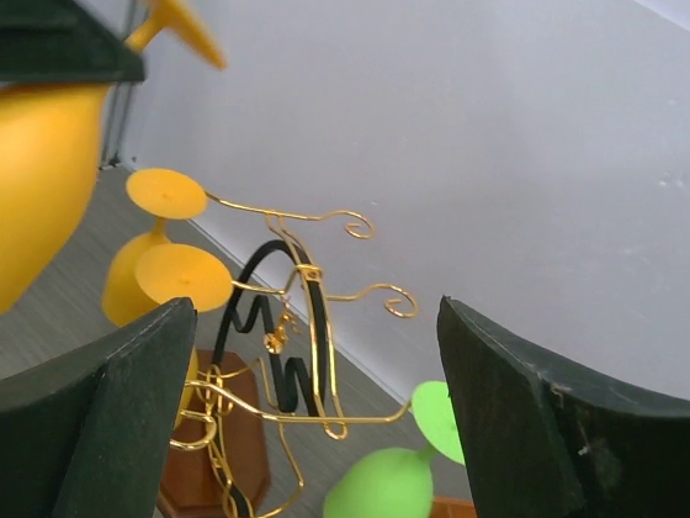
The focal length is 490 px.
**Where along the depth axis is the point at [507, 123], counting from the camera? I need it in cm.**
57.2 cm

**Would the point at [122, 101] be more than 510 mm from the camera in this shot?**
Yes

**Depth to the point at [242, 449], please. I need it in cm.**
56.7 cm

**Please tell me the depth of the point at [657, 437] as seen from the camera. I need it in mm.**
54 mm

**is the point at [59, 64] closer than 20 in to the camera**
Yes

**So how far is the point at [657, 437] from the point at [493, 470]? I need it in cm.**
5.6 cm

